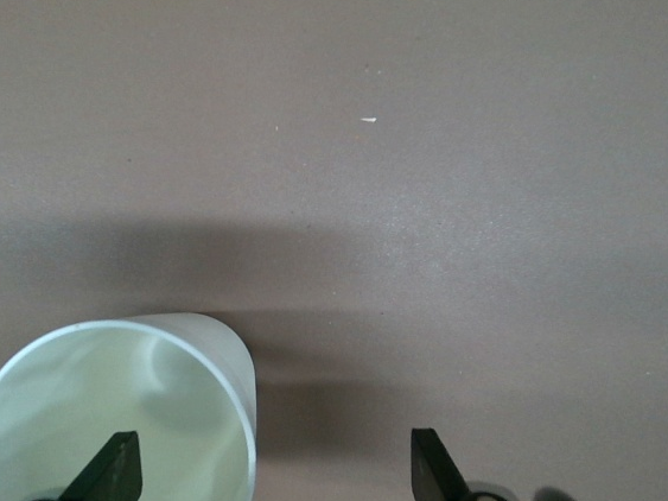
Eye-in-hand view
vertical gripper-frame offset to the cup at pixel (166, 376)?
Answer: Up by 0.8 centimeters.
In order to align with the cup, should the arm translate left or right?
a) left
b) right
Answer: a) left
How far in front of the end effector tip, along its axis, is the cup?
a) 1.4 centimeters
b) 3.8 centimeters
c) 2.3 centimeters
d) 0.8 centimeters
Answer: b) 3.8 centimeters
